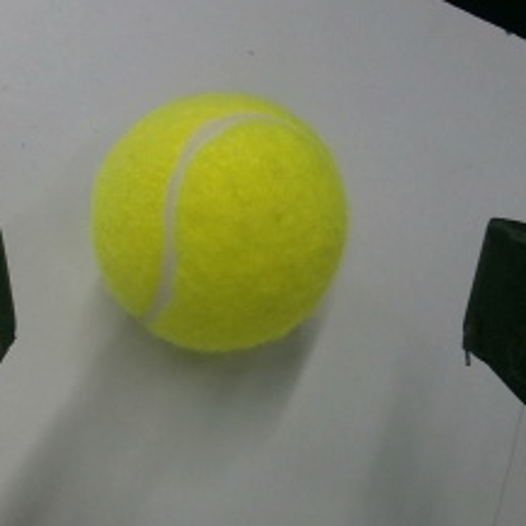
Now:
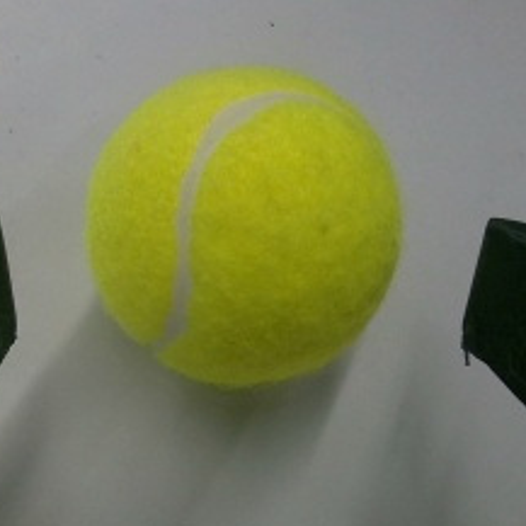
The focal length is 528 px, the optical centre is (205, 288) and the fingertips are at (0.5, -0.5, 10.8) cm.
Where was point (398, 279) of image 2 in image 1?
[346, 262]
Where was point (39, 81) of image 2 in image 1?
[48, 102]
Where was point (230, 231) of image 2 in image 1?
[204, 219]
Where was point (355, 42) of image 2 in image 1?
[324, 68]
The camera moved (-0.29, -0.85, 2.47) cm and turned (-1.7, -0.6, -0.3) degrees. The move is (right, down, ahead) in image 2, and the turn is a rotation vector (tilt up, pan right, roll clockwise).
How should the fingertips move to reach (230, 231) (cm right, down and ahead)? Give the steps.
Match in image 1: (204, 219)
Lens distortion: small
Corrected for the turn = (204, 219) rotated by (1.7, 0.6, 0.3) degrees = (210, 203)
Parallax in y = 203 − 231 = -28 px
Pixels from centre = 203 − 288 = -85 px
Depth = (focal length × move down − pixels from centre × move ahead) ÷ parallax = (528 × (-0.85) − (-85) × 2.47) ÷ (-28) = (-448.8 − (-209.95)) ÷ (-28) = -238.85 ÷ (-28) = 8.5 cm
Right of the camera = (x − centre x) × depth ÷ focal length = (230 − 205) × 8.5 ÷ 528 = 0.4 cm
Down from the camera = (y − centre y) × depth ÷ focal length = (231 − 288) × 8.5 ÷ 528 = -0.9 cm
From the fingertips = (right, down, depth) − fingertips = (0.4, -0.9, 8.5) − (0.5, -0.5, 10.8) = (-0.1, -0.4, -2.3) cm
Would closing now pinch that exact spot? maybe
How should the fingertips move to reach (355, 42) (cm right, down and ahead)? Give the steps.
Match in image 1: (324, 68)
Lens distortion: small
Corrected for the turn = (324, 68) rotated by (1.7, 0.6, 0.3) degrees = (333, 49)
Parallax in x = 333 − 355 = -22 px
Pixels from centre = 333 − 205 = 128 px
Depth = (focal length × move right − pixels from centre × move ahead) ÷ parallax = (528 × (-0.29) − 128 × 2.47) ÷ (-22) = (-153.12 − 316.16) ÷ (-22) = -469.28 ÷ (-22) = 21.3 cm
Right of the camera = (x − centre x) × depth ÷ focal length = (355 − 205) × 21.3 ÷ 528 = 6.1 cm
Down from the camera = (y − centre y) × depth ÷ focal length = (42 − 288) × 21.3 ÷ 528 = -9.9 cm
From the fingertips = (right, down, depth) − fingertips = (6.1, -9.9, 21.3) − (0.5, -0.5, 10.8) = (5.6, -9.4, 10.5) cm
Would closing now pinch that exact spot? no
